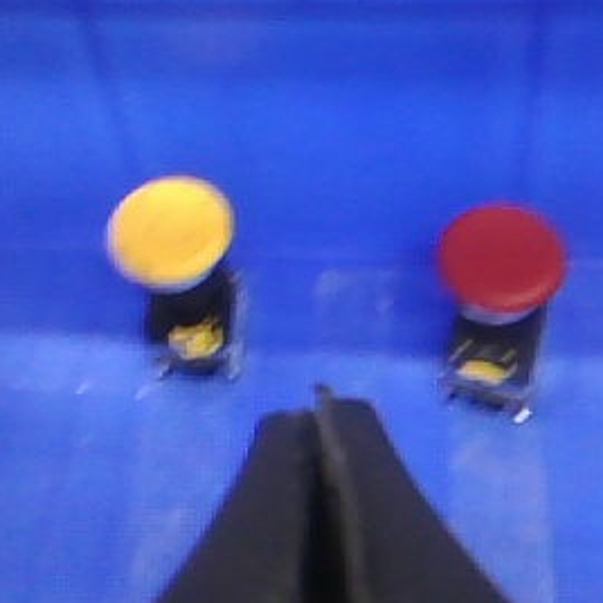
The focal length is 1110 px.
**In the picture, is moving to the red cap located at (500, 257) from the centre a move away from or towards the left edge?**
away from

**An arm moving in from the image's right side grabs the first object it reaches horizontally. Which is it, the red cap located at (500, 257) or the yellow cap located at (172, 230)?**
the red cap

